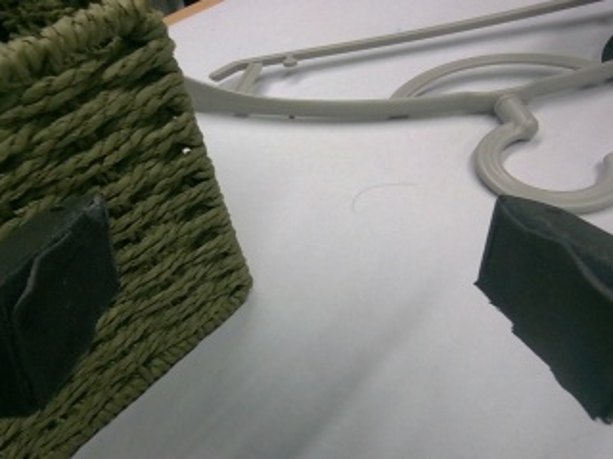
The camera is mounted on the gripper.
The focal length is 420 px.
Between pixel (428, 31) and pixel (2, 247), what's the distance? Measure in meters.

0.34 m.

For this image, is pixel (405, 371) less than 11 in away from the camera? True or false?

True.

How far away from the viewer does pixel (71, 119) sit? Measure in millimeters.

92 mm.

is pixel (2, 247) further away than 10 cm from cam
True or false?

False.

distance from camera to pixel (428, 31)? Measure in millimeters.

332 mm.

